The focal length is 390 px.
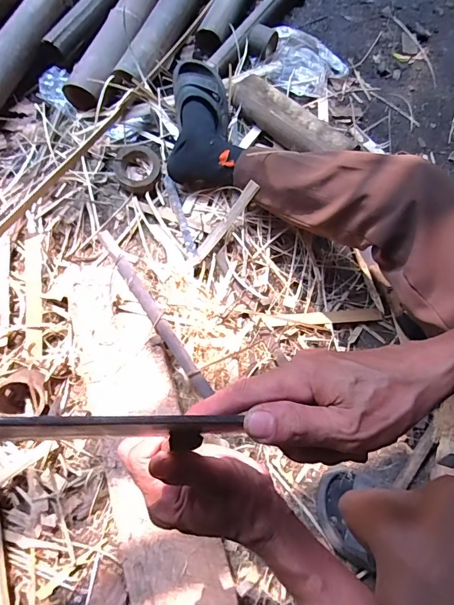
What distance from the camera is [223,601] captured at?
544 millimetres

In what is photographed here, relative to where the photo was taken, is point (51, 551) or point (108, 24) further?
point (108, 24)

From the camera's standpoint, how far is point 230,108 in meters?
0.840

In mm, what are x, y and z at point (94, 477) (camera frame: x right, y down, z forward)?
(-181, 242, 604)

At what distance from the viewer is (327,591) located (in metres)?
0.286

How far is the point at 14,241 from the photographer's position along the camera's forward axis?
75.2 cm

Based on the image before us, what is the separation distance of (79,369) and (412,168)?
1.840 feet

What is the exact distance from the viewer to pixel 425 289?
0.470 meters

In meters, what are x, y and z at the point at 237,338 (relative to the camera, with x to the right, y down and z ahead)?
(0.021, 0.056, 0.653)

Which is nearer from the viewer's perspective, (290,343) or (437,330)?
(437,330)

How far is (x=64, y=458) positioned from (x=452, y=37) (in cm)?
125.1

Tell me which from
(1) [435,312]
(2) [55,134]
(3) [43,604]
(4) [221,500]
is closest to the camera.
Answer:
(4) [221,500]

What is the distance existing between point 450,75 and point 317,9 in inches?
15.09

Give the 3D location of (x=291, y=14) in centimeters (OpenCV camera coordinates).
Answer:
(17.0, -75.7, 95.3)

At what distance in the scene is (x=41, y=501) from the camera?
0.610 metres

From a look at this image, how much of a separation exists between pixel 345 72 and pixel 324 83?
0.228ft

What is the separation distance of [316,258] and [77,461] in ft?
1.647

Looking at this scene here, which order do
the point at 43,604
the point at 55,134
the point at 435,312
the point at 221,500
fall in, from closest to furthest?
the point at 221,500 → the point at 435,312 → the point at 43,604 → the point at 55,134

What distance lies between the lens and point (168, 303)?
64.8 centimetres

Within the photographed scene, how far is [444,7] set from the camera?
3.059 feet

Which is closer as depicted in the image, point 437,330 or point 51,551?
point 437,330

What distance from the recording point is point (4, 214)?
783 millimetres

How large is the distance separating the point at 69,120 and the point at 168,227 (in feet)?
1.104
